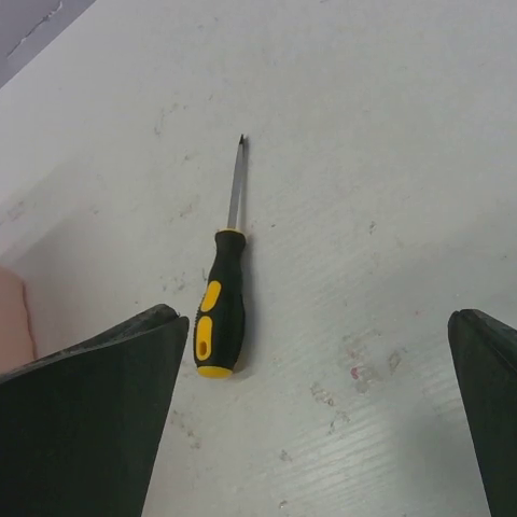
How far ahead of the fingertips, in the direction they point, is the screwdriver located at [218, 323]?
Approx. 2 in.
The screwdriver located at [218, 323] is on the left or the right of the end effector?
Left.
